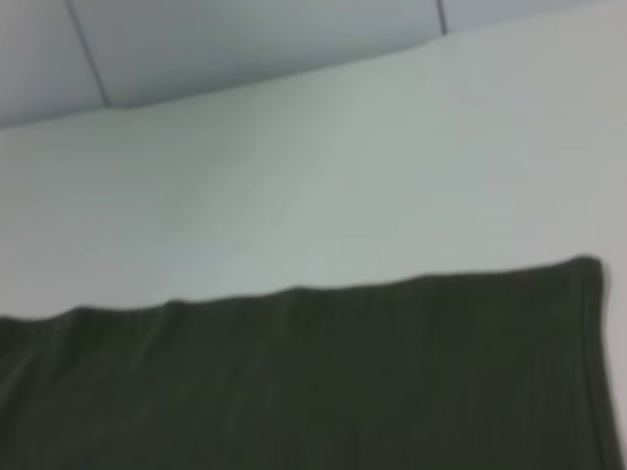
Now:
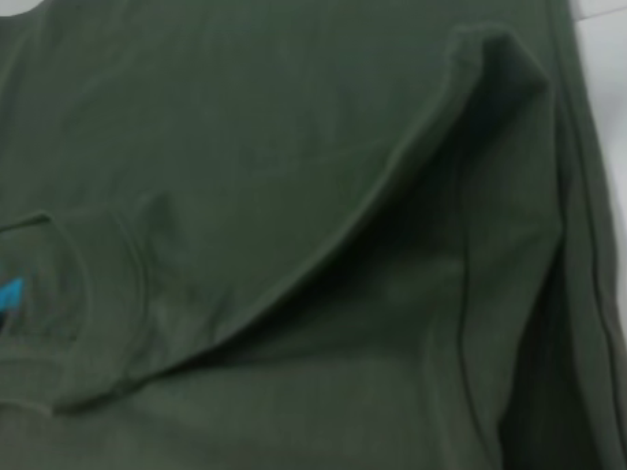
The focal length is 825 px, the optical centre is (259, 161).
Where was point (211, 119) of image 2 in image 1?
out of view
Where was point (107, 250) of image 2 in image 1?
out of view
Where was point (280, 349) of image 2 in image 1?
out of view
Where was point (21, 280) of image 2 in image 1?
out of view
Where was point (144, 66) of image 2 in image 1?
[161, 427]
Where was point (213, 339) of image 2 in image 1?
out of view
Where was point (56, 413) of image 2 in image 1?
out of view
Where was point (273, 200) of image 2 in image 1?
out of view
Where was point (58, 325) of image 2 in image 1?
out of view
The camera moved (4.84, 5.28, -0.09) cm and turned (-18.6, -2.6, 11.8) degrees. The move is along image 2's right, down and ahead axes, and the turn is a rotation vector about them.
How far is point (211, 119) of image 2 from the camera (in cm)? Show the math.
Match in image 1: out of view, so can't triangulate
Depth ≈ 40.0 cm
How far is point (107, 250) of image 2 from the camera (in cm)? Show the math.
Match in image 1: out of view, so can't triangulate
Depth ≈ 37.1 cm
